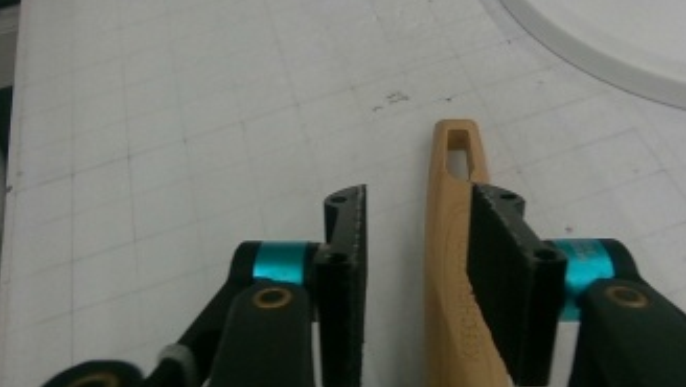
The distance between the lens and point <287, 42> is 210 millimetres.
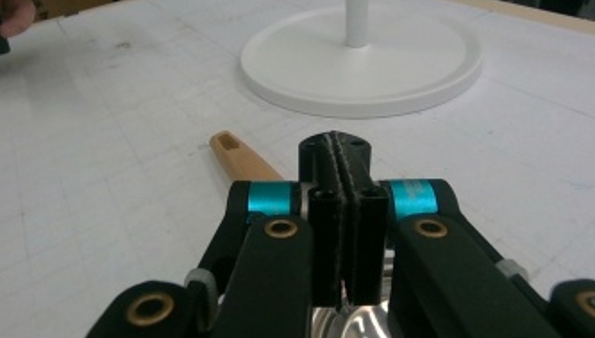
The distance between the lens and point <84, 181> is 243 millimetres.
